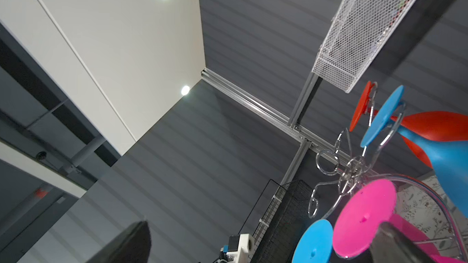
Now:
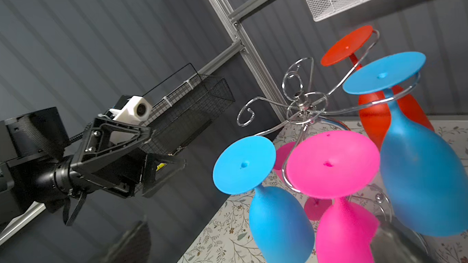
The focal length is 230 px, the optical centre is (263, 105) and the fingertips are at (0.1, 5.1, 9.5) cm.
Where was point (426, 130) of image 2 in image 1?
[464, 144]
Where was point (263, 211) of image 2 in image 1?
out of view
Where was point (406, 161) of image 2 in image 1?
[462, 183]
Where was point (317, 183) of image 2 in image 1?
[354, 241]
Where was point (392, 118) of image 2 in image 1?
[422, 148]
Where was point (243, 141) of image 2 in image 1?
[309, 230]
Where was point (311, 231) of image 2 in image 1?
out of view
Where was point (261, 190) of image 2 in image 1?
out of view
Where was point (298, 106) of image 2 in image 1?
[343, 177]
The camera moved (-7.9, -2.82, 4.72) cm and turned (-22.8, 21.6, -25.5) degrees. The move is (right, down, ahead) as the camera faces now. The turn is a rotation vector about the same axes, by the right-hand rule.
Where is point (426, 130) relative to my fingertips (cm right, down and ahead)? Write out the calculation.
Match in image 1: (464, 144)
Lens distortion: small
With the camera's turn undone = (464, 144) rotated by (22.8, -21.6, 25.5) degrees = (333, 103)
Parallax in x = 333 - 426 = -93 px
Pixels from centre = 333 - 263 = 70 px
Depth = (focal length * move right - pixels from centre * move ahead) / parallax = (230 * (-7.9) - 70 * 4.72) / (-93) = (-1817 - 330.4) / (-93) = -2147.4 / (-93) = 23.1 cm
Right of the camera = (x - centre x) * depth / focal length = (426 - 263) * 23.1 / 230 = 16.4 cm
Down from the camera = (y - centre y) * depth / focal length = (130 - 105) * 23.1 / 230 = 2.5 cm
Offset = (right, down, depth) - fingertips = (16.4, 2.5, 23.1) - (0.1, 5.1, 9.5) = (16.3, -2.6, 13.6) cm
Would closing now pinch that exact spot? no
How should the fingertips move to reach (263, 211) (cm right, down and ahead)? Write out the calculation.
Match in image 1: out of view, so can't triangulate
Estimated depth ~ 28.2 cm
Right of the camera ~ 0.0 cm
Down from the camera ~ 12.3 cm
Offset = (right, down, depth) - fingertips = (0.0, 12.3, 28.2) - (0.1, 5.1, 9.5) = (-0.1, 7.2, 18.7) cm
Would closing now pinch that exact spot? no
